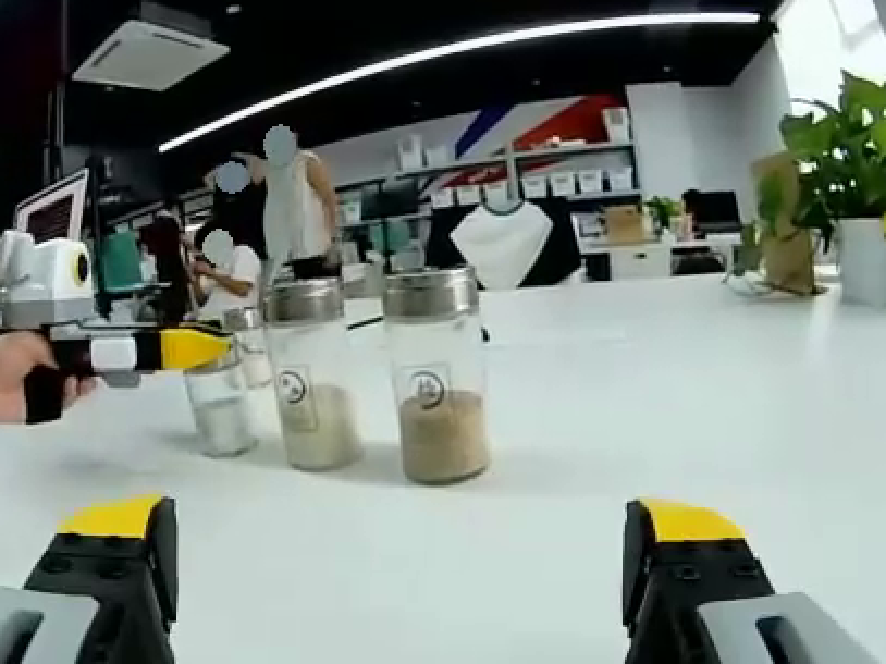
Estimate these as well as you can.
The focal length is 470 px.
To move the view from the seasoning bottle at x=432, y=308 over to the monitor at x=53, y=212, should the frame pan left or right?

left

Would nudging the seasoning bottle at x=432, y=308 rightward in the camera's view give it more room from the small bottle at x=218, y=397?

yes

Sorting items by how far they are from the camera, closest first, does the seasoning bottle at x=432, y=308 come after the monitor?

no

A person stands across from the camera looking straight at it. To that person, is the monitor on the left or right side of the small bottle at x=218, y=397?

right

